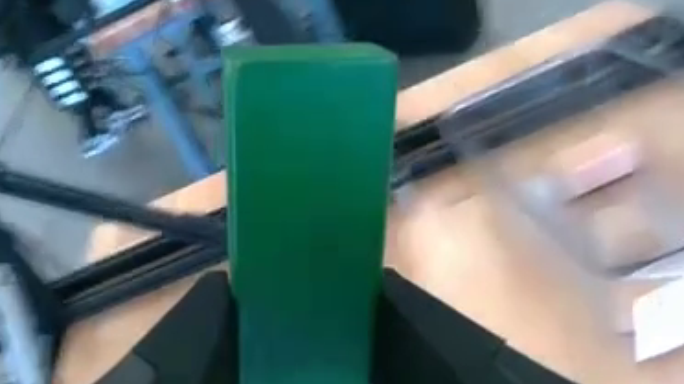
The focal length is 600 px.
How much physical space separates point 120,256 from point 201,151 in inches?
54.00

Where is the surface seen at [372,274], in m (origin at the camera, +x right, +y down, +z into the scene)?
(0.004, 0.012, 0.090)

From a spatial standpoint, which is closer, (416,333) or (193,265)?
(416,333)

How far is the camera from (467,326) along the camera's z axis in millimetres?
84

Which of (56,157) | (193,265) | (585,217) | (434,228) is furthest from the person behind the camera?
(56,157)

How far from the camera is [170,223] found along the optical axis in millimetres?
596

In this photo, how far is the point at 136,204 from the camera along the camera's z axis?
0.588m

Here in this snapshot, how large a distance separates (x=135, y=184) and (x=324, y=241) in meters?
2.591

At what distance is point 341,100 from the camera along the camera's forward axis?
0.265 feet

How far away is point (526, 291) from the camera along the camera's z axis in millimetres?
476

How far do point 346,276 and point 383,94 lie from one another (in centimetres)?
2.8

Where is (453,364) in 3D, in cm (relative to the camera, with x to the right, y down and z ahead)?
(1.3, 2.0, 7.2)

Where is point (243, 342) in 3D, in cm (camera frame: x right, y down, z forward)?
(-1.6, 2.3, 9.1)

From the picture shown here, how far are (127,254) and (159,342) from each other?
62.5 cm

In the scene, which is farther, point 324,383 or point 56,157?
point 56,157

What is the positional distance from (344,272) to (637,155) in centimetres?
52.6

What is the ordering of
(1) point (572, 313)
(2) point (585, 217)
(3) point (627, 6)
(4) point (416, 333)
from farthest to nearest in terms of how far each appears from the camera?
(3) point (627, 6) > (2) point (585, 217) > (1) point (572, 313) > (4) point (416, 333)

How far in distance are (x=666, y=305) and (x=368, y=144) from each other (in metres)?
0.342

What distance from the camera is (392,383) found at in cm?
8.9

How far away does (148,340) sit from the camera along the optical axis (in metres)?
0.072

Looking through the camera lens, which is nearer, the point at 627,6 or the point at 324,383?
the point at 324,383

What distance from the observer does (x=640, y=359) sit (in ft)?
1.305

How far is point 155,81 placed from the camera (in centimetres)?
176.7
